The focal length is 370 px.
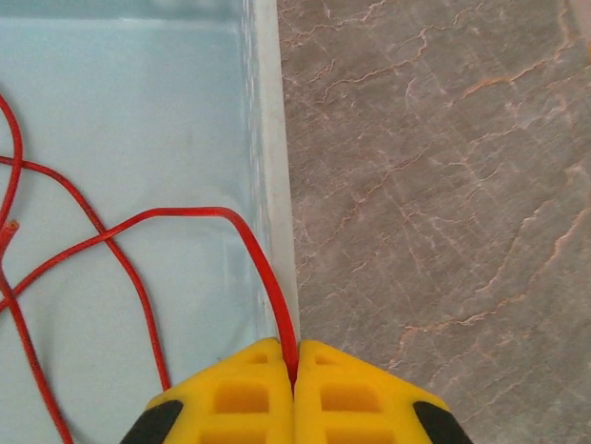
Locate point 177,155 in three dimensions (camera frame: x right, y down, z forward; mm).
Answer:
(-53, -30, 167)

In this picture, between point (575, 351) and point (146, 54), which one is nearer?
point (146, 54)

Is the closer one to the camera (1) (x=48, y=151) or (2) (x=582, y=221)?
(1) (x=48, y=151)

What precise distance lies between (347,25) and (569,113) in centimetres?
13.8

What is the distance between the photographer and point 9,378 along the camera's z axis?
0.495ft

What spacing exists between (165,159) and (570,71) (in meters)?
0.233

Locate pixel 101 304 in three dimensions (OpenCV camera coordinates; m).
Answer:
(-0.083, 0.035, 0.158)

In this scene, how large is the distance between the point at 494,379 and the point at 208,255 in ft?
0.510

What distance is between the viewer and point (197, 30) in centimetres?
17.6

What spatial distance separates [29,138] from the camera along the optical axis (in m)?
0.161

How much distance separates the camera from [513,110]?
206 millimetres

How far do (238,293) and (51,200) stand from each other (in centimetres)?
9.0

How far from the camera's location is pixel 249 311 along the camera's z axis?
0.540 feet

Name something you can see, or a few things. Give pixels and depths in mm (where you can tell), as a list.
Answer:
- blue basket [267,137]: 104 mm
- red cable [184,213]

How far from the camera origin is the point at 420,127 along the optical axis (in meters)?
0.196

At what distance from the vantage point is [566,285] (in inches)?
7.85

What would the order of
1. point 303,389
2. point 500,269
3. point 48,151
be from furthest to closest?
point 500,269 → point 48,151 → point 303,389

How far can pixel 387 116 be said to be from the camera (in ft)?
0.637
